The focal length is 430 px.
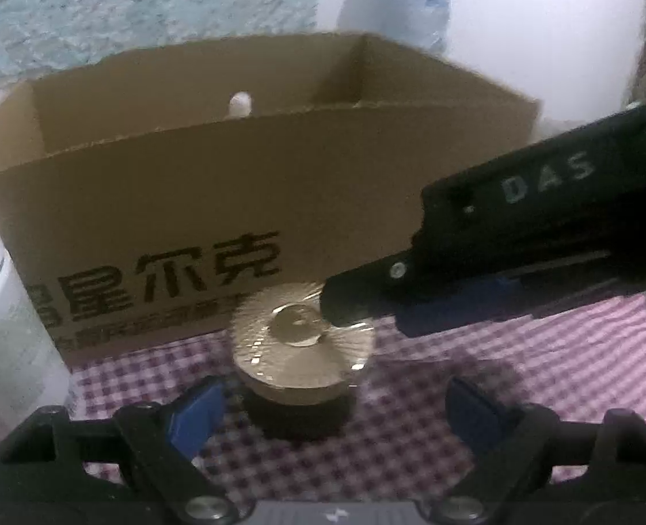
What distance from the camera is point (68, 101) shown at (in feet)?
0.970

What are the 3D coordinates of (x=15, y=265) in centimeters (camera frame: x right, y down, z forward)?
(-13.4, -0.1, 15.2)

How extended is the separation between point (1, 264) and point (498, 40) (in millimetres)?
1965

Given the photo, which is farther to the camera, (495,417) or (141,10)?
(141,10)

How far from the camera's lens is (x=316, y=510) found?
0.059m

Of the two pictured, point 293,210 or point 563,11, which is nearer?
point 293,210

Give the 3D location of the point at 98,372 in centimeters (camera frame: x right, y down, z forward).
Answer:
(-11.6, 5.6, 19.4)

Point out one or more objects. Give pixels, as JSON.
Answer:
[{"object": "ribbed gold lid", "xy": [301, 359]}]

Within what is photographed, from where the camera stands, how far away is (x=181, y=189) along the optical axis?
0.164 metres

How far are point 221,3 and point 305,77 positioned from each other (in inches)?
41.97

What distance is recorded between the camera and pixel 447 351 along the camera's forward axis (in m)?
0.209

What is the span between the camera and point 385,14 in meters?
1.286

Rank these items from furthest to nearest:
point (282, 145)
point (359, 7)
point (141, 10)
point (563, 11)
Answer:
point (563, 11) > point (359, 7) > point (141, 10) > point (282, 145)

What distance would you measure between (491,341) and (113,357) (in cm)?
20.1

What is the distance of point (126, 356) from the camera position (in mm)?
203

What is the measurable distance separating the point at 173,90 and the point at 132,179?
21.6 cm

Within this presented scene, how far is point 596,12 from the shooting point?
1654 millimetres

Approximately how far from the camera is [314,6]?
1263mm
